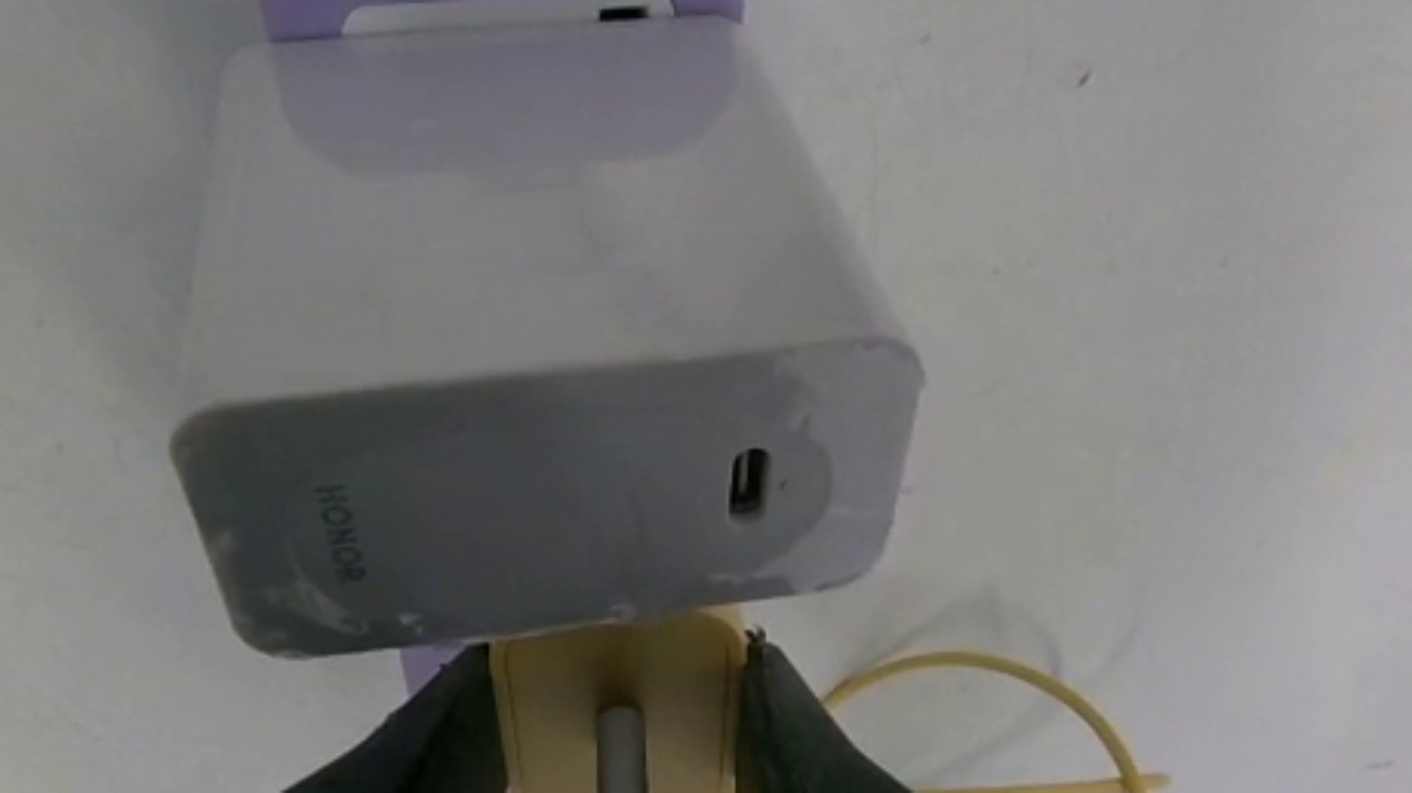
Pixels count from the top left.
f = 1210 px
3D distance between the small yellow-tan plug at (675, 671) and the white charger block at (552, 351)	6.0 centimeters
width of the white charger block	4.8 centimeters
the white charger block depth	8.1 centimeters
